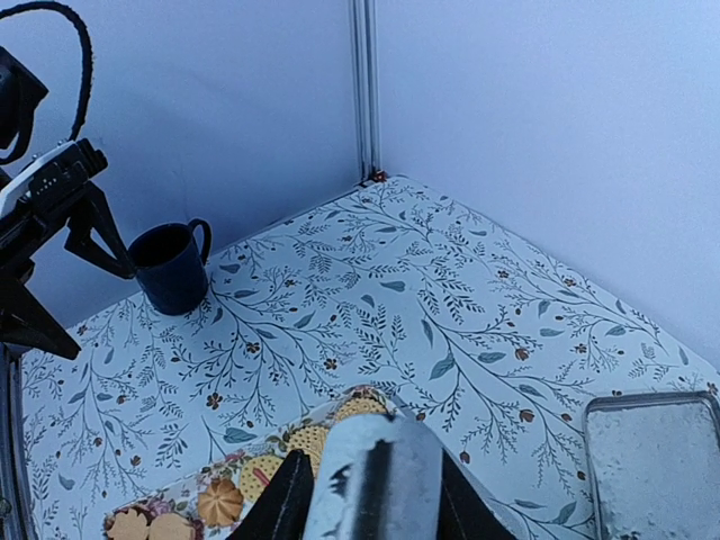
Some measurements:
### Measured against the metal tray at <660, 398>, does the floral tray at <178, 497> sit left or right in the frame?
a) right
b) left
b) left

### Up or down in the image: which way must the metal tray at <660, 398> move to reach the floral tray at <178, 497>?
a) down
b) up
a) down

